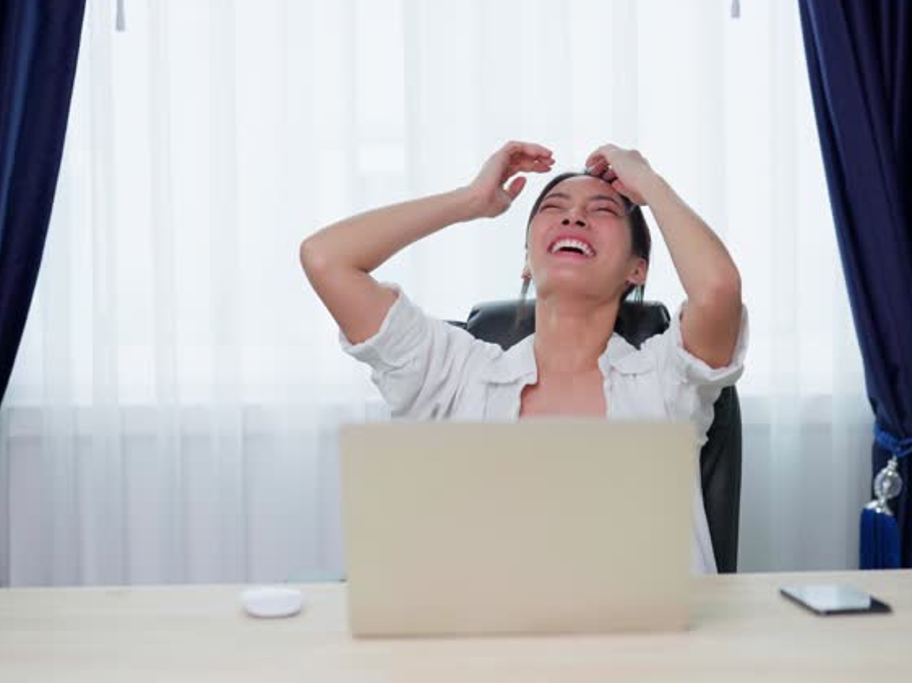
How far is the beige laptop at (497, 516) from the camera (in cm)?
86.9
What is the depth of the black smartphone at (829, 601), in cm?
99.8
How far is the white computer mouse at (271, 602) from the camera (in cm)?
98.9
